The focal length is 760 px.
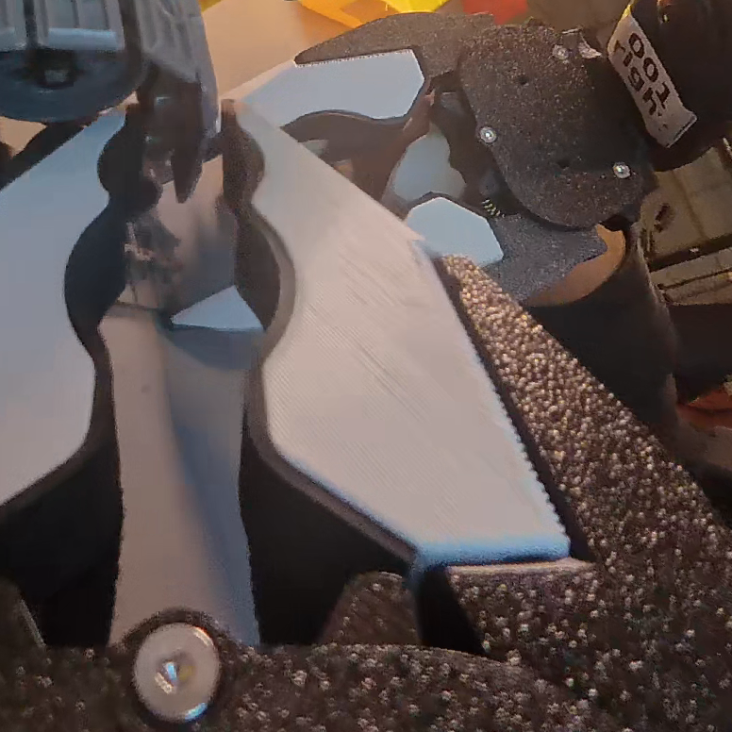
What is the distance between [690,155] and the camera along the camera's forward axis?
26.0cm

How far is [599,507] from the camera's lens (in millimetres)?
78

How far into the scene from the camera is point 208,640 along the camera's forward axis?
0.059 m

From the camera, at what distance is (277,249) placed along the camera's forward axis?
9.8cm

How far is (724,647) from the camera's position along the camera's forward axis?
0.071 meters

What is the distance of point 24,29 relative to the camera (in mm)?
79

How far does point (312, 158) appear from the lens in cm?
11.3
